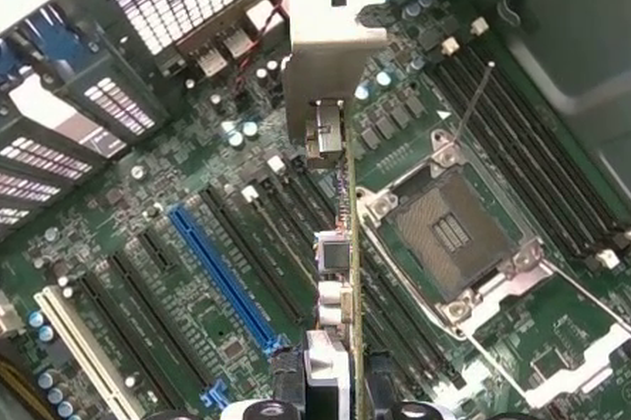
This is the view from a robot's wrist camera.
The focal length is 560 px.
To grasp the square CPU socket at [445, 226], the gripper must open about 1.8 inches.
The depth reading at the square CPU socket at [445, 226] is 12.2 inches.
